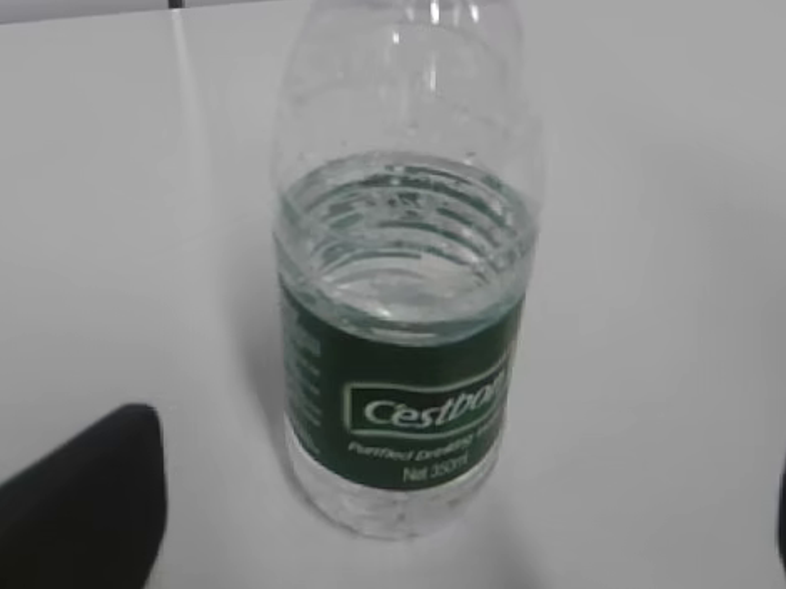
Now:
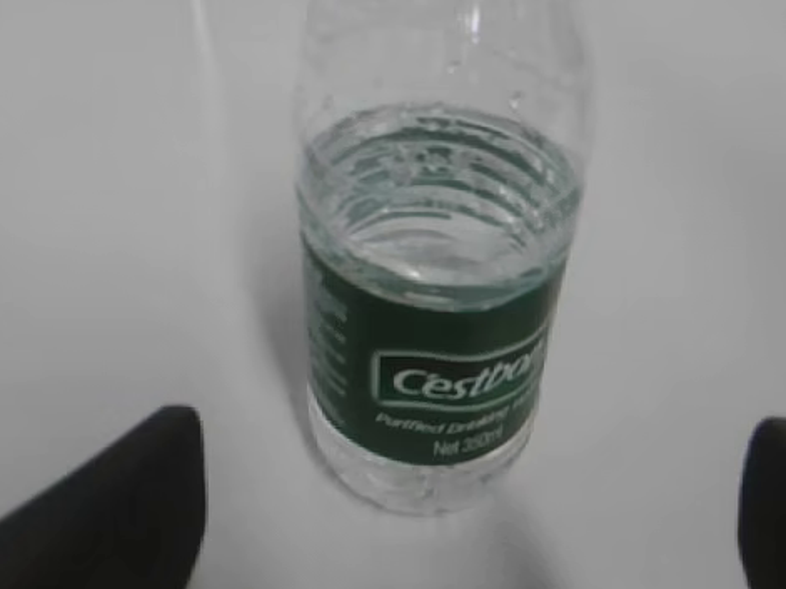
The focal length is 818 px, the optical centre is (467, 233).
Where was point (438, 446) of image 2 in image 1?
[407, 472]
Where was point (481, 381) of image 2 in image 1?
[446, 410]
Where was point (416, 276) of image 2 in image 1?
[385, 313]
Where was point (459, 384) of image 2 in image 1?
[426, 413]
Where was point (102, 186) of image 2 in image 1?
[88, 224]
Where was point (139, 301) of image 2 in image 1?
[123, 335]
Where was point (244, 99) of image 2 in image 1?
[226, 138]
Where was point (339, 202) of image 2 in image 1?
[314, 245]
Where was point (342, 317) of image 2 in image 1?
[316, 352]
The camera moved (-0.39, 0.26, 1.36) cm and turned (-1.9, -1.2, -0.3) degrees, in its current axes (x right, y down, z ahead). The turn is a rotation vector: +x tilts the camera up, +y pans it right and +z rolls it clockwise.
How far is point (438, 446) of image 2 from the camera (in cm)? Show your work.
In image 1: (407, 472)
Lens distortion: small
With the camera's turn undone = (407, 472) rotated by (1.9, 1.2, 0.3) degrees = (423, 442)
Disparity in x = 423 - 438 = -15 px
Pixels from centre = 423 - 467 = -44 px
Depth = (focal length * move right - pixels from centre * move ahead) / disparity = (818 * (-0.39) - (-44) * 1.36) / (-15) = (-319.02 - (-59.84)) / (-15) = -259.18 / (-15) = 17.3 cm
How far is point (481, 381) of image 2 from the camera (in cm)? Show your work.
In image 1: (446, 410)
Lens distortion: small
With the camera's turn undone = (446, 410) rotated by (1.9, 1.2, 0.3) degrees = (462, 382)
Disparity in x = 462 - 481 = -19 px
Pixels from centre = 462 - 467 = -5 px
Depth = (focal length * move right - pixels from centre * move ahead) / disparity = (818 * (-0.39) - (-5) * 1.36) / (-19) = (-319.02 - (-6.8)) / (-19) = -312.22 / (-19) = 16.4 cm
